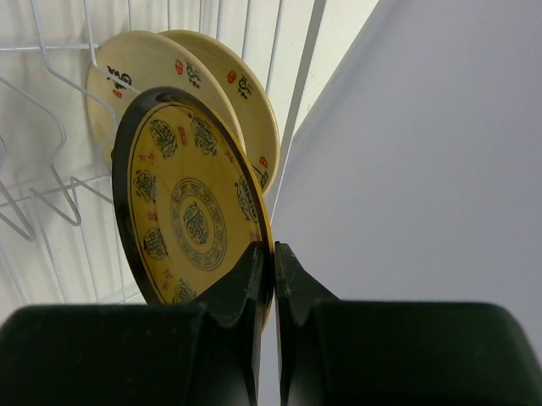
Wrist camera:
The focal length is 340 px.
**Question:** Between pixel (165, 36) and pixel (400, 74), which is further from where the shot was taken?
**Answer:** Pixel (400, 74).

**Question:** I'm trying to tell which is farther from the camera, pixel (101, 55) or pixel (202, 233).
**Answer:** Pixel (101, 55).

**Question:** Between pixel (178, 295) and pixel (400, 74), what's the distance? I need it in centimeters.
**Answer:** 43.2 centimetres.

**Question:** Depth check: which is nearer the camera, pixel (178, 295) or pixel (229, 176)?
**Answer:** Pixel (229, 176).

